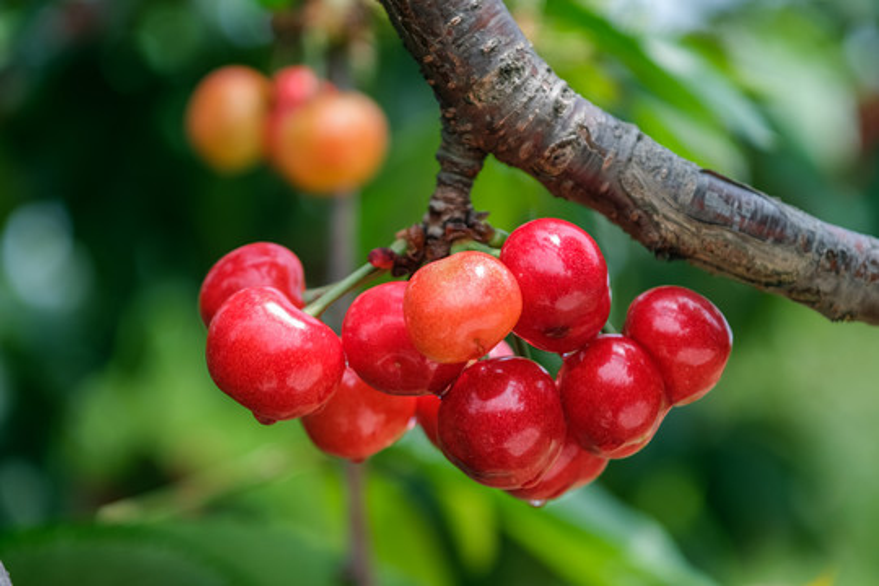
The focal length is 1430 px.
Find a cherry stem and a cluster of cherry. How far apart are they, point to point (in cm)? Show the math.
Cherry stem: pixel (345, 284), depth ~ 24.7 cm
Cluster of cherry: pixel (469, 360), depth ~ 24.1 cm
Difference across the image ~ 2.5 cm
Depth difference = 24.7 - 24.1 = 0.6 cm
Distance = sqrt(difference across the image**2 + depth difference**2) = sqrt(2.5**2 + 0.6**2) = 2.6 cm
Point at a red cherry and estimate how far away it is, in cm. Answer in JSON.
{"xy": [272, 355], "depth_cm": 23.7}
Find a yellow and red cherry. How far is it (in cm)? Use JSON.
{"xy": [389, 345], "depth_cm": 24.0}
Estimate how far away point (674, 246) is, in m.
0.240
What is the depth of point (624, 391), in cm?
24.3
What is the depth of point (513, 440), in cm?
23.9
